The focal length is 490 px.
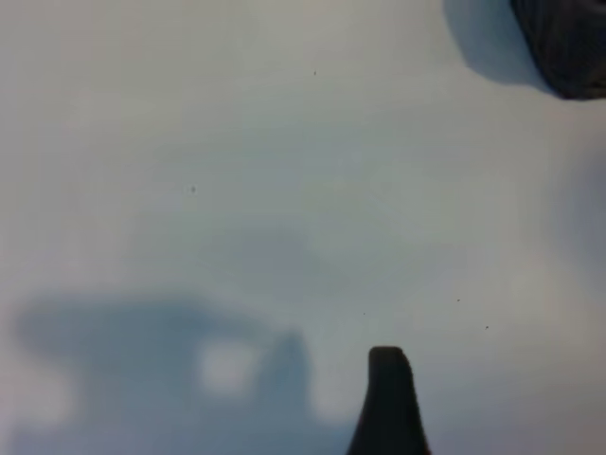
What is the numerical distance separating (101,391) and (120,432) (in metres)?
0.023

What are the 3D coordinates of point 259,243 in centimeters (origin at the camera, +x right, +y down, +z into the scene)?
(-2.9, 1.7, 28.9)

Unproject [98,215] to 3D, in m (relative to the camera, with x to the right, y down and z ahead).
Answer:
(-0.126, 0.000, 0.294)

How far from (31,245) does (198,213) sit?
96 mm

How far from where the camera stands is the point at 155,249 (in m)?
0.287

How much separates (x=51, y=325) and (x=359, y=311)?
0.168m

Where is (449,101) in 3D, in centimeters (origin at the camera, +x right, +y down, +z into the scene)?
(9.5, -7.7, 33.3)

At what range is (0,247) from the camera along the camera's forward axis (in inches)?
11.21

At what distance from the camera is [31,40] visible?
0.344 meters

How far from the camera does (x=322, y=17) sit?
360mm

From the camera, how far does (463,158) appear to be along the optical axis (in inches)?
12.40

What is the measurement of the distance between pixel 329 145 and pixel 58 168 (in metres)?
0.170

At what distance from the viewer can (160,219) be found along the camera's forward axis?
29.4cm

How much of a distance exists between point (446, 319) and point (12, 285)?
0.797 feet

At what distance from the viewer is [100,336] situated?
0.266m

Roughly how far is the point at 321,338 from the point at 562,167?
190mm

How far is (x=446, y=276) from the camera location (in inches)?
11.15

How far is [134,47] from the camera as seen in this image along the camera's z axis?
1.129 ft
